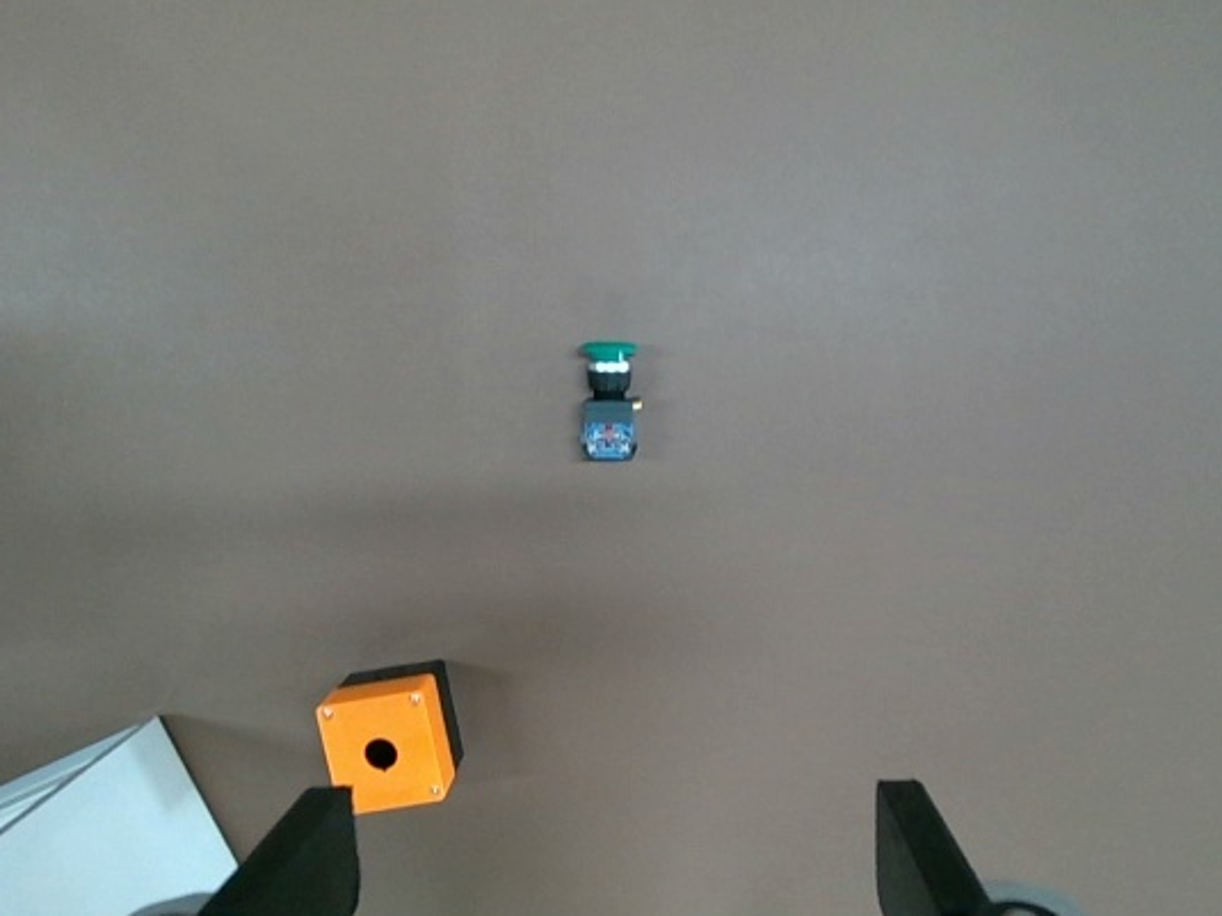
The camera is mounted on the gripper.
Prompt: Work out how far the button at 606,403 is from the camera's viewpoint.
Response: about 586 millimeters

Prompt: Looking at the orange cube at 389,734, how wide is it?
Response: about 84 millimeters

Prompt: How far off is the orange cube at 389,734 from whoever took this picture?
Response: about 584 millimeters

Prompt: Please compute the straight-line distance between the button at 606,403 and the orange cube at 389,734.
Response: about 262 millimeters

